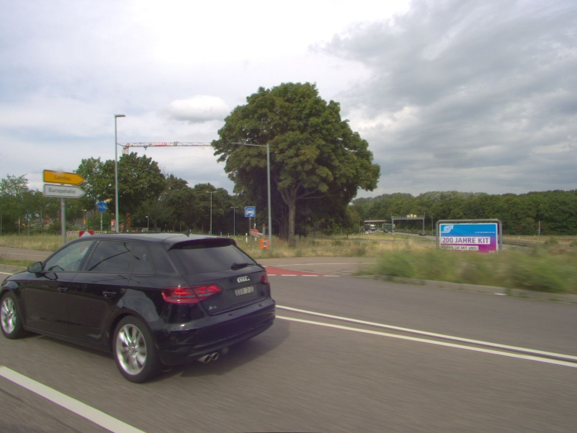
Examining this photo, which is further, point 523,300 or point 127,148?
point 127,148

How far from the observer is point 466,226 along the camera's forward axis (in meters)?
52.4

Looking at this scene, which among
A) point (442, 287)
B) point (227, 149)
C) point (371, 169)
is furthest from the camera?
point (227, 149)

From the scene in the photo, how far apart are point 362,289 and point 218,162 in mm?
23923

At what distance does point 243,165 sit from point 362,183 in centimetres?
854

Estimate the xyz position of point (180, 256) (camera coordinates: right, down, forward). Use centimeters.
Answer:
(-101, 36, 329)

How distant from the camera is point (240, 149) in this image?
25.0 meters

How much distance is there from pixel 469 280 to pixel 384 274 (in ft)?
7.38

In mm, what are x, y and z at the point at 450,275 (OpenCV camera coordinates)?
(4335, 1538, 9624)

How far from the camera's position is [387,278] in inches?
416

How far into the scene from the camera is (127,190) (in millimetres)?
55332

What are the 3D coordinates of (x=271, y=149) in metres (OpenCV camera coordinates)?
(-1.16, -4.28, 23.85)

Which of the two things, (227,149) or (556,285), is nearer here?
(556,285)

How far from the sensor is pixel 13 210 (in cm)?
5094

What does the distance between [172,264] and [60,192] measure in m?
9.72

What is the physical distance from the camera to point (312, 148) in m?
23.1

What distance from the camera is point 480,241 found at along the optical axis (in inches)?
2020

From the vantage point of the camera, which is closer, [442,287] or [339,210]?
[442,287]

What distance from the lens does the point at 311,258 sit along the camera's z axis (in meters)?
18.2

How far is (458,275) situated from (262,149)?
17598 millimetres

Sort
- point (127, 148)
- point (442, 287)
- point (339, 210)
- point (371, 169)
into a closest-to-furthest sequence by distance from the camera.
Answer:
point (442, 287)
point (371, 169)
point (339, 210)
point (127, 148)

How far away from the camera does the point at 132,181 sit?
56702 millimetres

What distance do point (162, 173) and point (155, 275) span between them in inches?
2500
